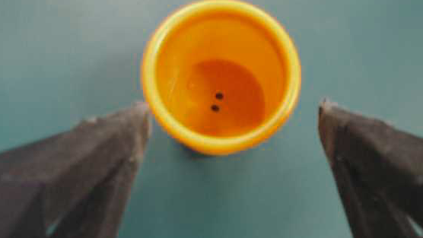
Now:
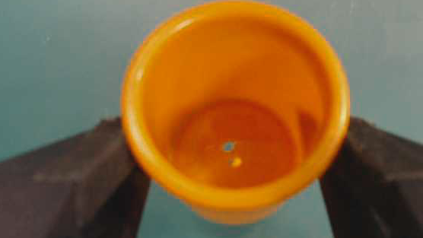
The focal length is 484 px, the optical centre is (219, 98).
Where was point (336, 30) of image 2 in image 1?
out of view
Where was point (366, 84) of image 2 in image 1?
out of view
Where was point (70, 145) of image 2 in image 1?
on the gripper
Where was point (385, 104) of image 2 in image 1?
out of view
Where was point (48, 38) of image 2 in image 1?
out of view
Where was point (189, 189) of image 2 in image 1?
moved
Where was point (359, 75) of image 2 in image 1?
out of view
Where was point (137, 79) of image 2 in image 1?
moved
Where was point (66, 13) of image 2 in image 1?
out of view
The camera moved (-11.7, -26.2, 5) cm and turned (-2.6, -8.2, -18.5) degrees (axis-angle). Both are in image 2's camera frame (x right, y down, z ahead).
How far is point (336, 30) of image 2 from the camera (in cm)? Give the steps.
Match in image 1: out of view, so can't triangulate
Depth ≈ 26.1 cm
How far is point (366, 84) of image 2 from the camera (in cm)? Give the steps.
Match in image 1: out of view, so can't triangulate
Depth ≈ 25.4 cm
